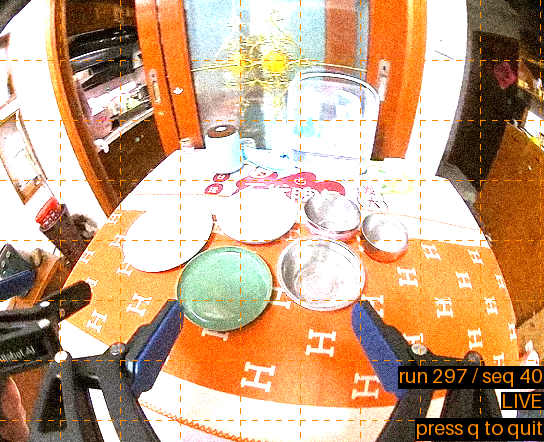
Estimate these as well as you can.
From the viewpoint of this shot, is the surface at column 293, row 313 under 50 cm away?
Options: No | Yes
Yes
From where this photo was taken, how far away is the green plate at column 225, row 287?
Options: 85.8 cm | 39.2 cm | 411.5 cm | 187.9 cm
39.2 cm
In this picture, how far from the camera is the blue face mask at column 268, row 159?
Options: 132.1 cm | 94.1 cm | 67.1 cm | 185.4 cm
67.1 cm
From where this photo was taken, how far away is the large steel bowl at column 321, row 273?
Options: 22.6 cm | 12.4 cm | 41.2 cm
41.2 cm
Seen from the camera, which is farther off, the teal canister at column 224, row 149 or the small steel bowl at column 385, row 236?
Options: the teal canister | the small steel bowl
the teal canister
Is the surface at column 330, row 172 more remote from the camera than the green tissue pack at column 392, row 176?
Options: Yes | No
Yes
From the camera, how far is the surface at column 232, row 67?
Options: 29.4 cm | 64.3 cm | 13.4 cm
64.3 cm
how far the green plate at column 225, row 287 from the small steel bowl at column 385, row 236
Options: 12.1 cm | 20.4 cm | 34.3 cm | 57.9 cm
34.3 cm
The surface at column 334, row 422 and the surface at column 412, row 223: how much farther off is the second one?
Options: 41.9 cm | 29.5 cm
29.5 cm
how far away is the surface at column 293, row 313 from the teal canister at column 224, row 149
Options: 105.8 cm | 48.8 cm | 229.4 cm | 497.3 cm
48.8 cm
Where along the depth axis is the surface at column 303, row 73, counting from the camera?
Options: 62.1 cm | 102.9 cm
62.1 cm
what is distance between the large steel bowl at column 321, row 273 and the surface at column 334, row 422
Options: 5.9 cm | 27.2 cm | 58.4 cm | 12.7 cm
27.2 cm
